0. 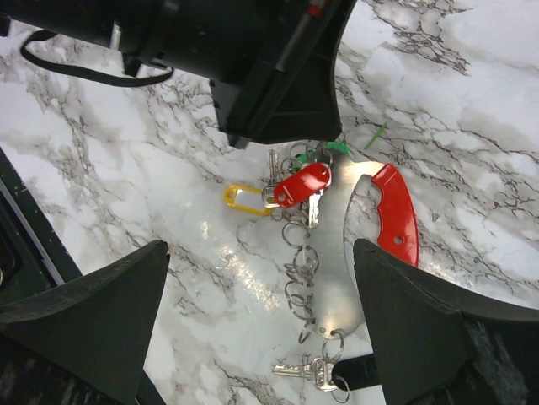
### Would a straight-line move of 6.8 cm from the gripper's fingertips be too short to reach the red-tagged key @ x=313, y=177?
yes

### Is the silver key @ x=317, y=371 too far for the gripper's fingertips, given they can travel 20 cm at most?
no

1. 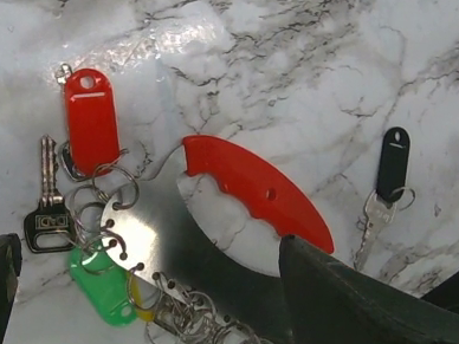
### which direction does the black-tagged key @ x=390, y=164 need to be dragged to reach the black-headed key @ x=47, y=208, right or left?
left

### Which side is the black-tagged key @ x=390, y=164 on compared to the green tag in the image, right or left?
right

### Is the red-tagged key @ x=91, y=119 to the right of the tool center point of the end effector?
no

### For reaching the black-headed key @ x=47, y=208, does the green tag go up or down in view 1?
up

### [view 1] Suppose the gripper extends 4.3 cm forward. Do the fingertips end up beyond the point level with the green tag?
yes

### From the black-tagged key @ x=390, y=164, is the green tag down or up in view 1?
down

